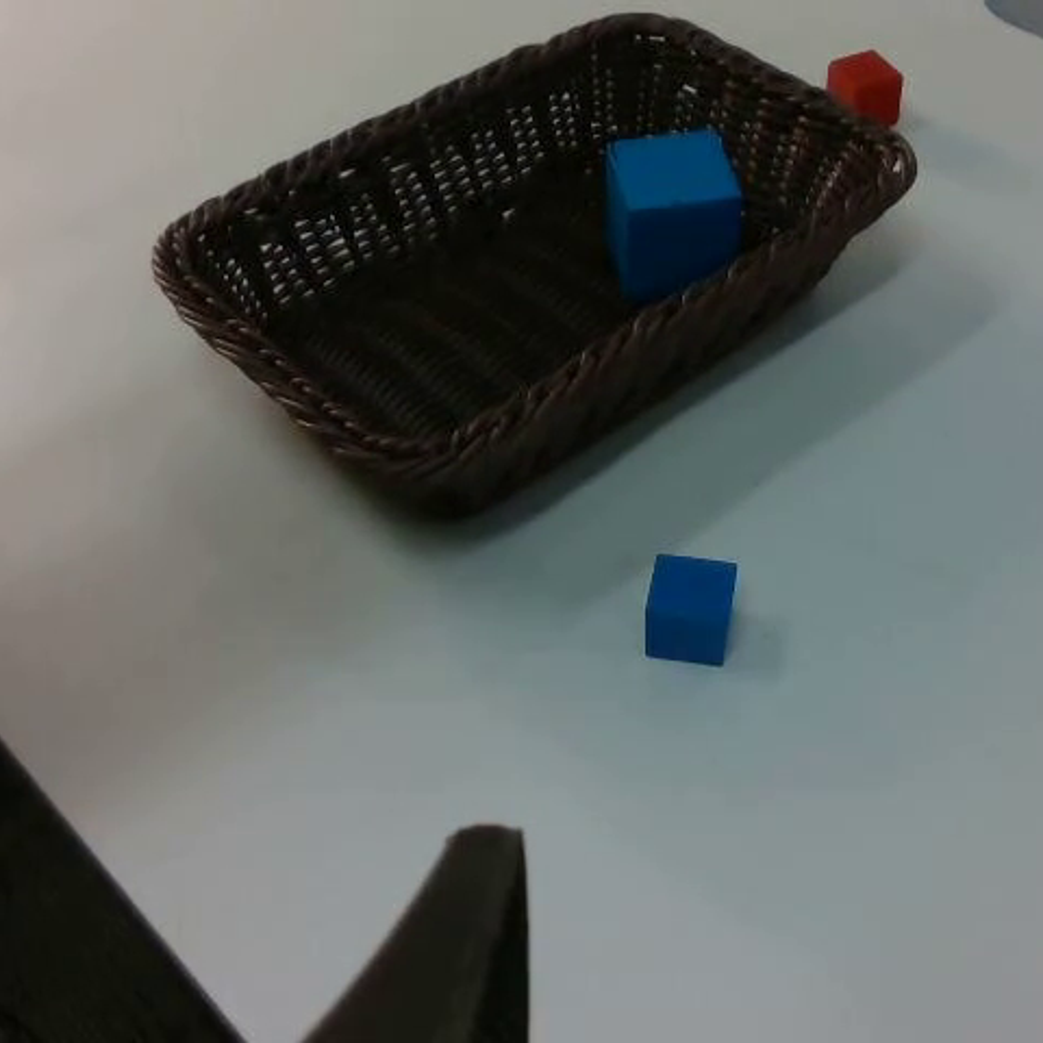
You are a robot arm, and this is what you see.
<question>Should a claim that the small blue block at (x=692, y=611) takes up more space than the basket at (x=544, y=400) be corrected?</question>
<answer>Yes</answer>
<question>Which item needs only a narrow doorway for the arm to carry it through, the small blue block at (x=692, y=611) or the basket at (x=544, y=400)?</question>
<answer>The small blue block</answer>
